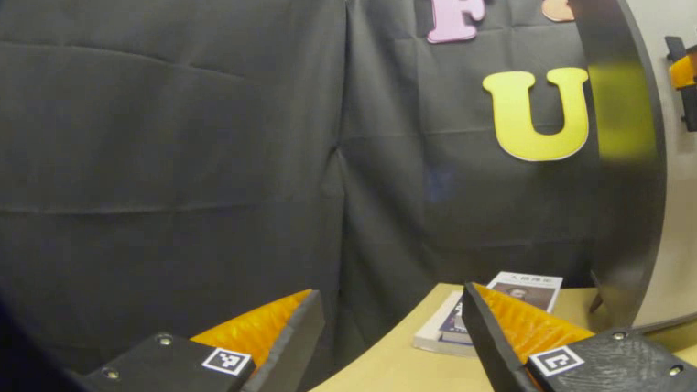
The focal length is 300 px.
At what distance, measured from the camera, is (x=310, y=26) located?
0.898 metres

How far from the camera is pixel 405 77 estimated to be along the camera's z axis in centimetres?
93.7

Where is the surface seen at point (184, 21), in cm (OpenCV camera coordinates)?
(-46.0, -48.4, 54.8)

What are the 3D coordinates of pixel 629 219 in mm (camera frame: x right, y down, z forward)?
(445, 69, 309)

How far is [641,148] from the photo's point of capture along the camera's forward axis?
253 millimetres

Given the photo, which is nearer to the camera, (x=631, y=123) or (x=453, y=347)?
(x=631, y=123)

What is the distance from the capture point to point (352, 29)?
1.008 m

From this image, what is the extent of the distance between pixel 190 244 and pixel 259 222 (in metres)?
0.210

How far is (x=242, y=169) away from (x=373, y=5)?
0.933 metres

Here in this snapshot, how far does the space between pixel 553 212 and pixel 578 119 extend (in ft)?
1.095

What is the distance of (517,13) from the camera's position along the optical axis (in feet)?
2.337

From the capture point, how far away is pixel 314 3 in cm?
90.2

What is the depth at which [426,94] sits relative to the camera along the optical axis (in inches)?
35.58

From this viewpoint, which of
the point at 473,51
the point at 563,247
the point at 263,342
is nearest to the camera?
the point at 263,342

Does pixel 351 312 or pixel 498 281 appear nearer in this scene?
pixel 498 281

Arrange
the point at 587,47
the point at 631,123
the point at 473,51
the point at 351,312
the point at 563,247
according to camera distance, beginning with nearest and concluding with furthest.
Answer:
the point at 631,123 → the point at 587,47 → the point at 563,247 → the point at 473,51 → the point at 351,312

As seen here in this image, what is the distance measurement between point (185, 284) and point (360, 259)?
0.650 m

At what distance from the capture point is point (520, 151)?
2.480ft

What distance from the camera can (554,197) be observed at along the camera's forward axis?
2.340 feet

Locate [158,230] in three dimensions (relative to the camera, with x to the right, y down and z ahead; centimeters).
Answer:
(-43.1, 10.5, 56.1)

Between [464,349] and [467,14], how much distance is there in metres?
1.190

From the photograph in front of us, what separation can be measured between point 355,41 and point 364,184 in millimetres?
635

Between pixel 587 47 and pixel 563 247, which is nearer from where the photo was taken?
pixel 587 47
